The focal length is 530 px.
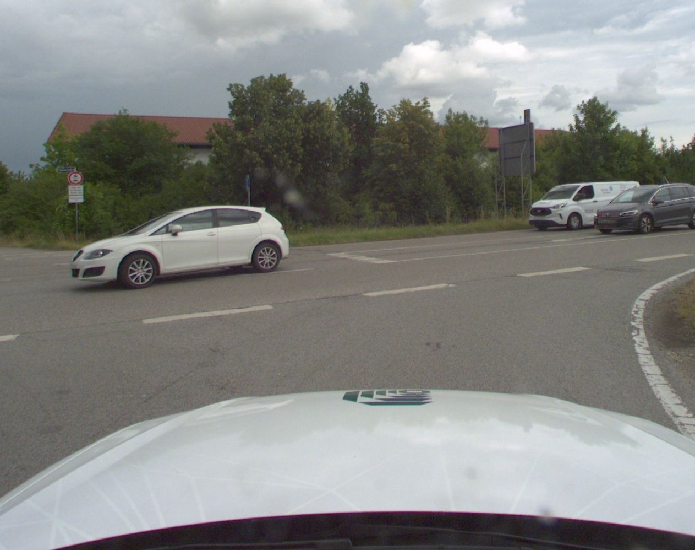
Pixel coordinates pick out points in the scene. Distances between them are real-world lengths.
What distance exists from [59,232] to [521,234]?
20.4 meters

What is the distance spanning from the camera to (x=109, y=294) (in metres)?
9.35

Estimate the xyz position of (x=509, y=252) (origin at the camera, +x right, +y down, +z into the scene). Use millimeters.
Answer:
(4085, -569, 13243)

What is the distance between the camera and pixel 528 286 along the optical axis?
805cm

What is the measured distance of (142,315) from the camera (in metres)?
7.28

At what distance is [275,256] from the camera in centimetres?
1163

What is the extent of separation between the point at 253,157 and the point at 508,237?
43.1ft

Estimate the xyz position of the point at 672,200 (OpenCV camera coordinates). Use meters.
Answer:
(11.24, -2.47, 17.65)

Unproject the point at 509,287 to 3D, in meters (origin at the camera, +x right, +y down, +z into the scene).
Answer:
(2.43, 0.19, 7.97)

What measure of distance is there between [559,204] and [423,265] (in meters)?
12.6

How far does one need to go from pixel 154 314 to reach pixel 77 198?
66.1ft

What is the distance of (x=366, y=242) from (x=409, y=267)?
8.49 m

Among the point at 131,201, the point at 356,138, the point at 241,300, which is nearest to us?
the point at 241,300

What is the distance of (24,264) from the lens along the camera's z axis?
16.7m

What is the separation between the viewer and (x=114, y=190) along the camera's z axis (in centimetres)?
2775

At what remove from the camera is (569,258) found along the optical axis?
11.1m

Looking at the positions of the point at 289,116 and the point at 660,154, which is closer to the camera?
the point at 289,116

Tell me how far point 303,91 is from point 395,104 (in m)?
5.49

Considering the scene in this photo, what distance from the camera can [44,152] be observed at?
114 ft

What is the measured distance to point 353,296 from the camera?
26.1ft

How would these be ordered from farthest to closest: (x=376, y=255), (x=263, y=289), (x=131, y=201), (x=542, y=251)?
1. (x=131, y=201)
2. (x=376, y=255)
3. (x=542, y=251)
4. (x=263, y=289)

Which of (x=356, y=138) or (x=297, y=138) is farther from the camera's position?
(x=356, y=138)

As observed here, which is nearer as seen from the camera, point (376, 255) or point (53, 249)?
point (376, 255)
